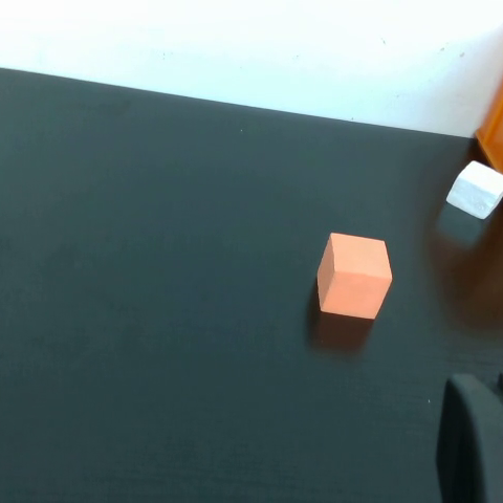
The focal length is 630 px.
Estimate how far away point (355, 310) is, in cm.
40.4
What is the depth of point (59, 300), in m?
0.376
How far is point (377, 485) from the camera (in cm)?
31.8
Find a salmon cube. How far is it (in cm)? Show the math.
Pixel: (355, 275)
Edges: (348, 315), (360, 237)
Size in pixels = √((360 - 348)² + (315 - 237)²) = 79 px
Physical size ≈ 5.1 cm
Distance from the camera = focal length · physical size / size in pixels = 630 · 5.1 / 79 = 40.7 cm
